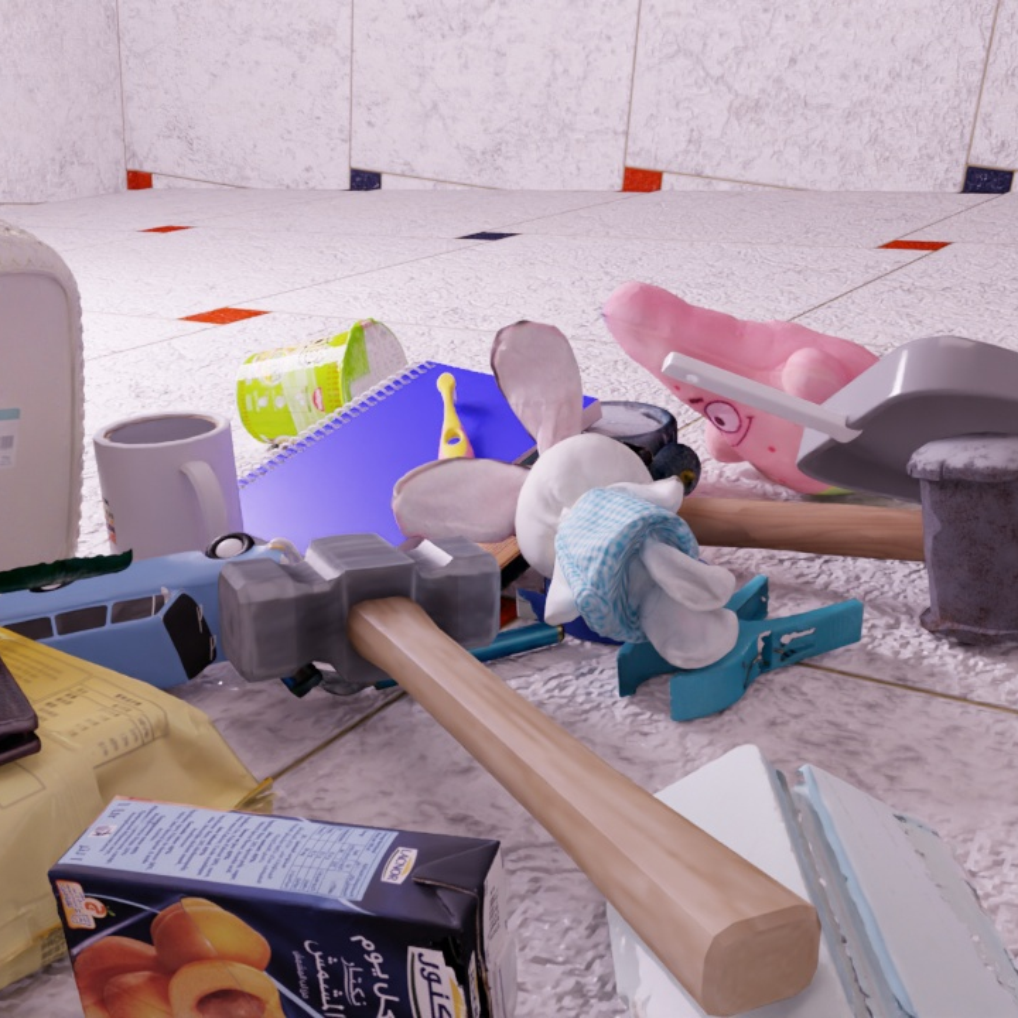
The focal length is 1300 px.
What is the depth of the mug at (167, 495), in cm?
72.3
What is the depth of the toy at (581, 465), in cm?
61.9
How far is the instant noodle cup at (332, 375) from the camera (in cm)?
97.6
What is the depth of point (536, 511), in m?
0.707
